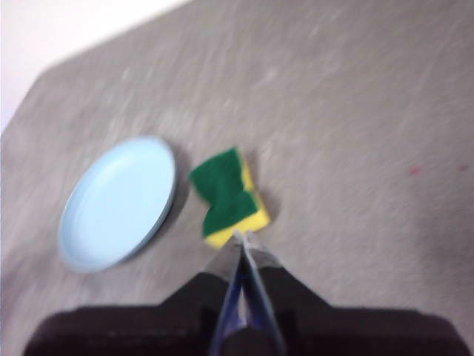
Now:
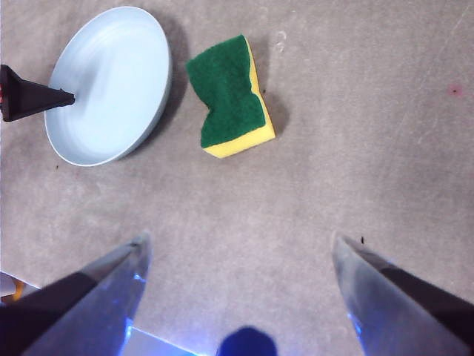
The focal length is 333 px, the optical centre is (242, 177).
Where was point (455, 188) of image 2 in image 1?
[433, 250]
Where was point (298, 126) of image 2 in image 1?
[289, 213]
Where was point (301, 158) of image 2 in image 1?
[294, 240]
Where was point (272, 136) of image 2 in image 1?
[266, 223]
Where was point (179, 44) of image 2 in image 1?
[184, 161]
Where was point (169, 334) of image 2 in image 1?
out of view
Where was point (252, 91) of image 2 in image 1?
[247, 186]
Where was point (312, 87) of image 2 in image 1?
[297, 181]
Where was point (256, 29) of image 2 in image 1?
[247, 144]
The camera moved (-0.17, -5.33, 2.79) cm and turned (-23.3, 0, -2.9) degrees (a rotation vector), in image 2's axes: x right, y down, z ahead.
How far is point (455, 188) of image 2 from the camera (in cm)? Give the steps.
Same point in image 1: (433, 250)
Lens distortion: small
Without the rotation = (433, 250) rotated by (23.3, 0, 2.9) degrees = (430, 122)
Disparity in y = 122 - 188 = -66 px
Pixels from centre = 122 - 177 = -55 px
Depth = (focal length * move down - pixels from centre * move ahead) / disparity = (333 * (-5.33) - (-55) * 2.79) / (-66) = (-1774.89 - (-153.45)) / (-66) = -1621.44 / (-66) = 24.6 cm
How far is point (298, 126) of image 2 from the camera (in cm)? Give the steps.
Same point in image 1: (289, 213)
Lens distortion: small
Without the rotation = (289, 213) rotated by (23.3, 0, 2.9) degrees = (292, 77)
Disparity in y = 77 - 126 = -49 px
Pixels from centre = 77 - 177 = -100 px
Depth = (focal length * move down - pixels from centre * move ahead) / disparity = (333 * (-5.33) - (-100) * 2.79) / (-49) = (-1774.89 - (-279)) / (-49) = -1495.89 / (-49) = 30.5 cm
